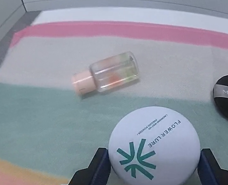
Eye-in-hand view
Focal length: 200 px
**Question:** what is distance of the white powder compact at (154,148) to the camera
**Answer:** approximately 101 millimeters

**Question:** Which of pixel (12,105) and pixel (148,118) is at the front, depth-wise?
**Answer:** pixel (148,118)

**Question:** Pixel (2,148) and pixel (13,85): which is further from the camera?
**Answer:** pixel (13,85)

**Question:** Looking at this photo, what's the depth of pixel (41,92)?
**Answer:** approximately 190 millimeters

**Question:** From the camera's point of view, which is nearer: pixel (217,28) or pixel (126,75)?
**Answer:** pixel (126,75)

**Question:** The white powder compact at (154,148) and pixel (12,105): distance?
**Answer:** approximately 155 millimeters

**Question:** I'd like to know the distance between pixel (148,118) and pixel (13,85).
**Answer:** approximately 164 millimeters

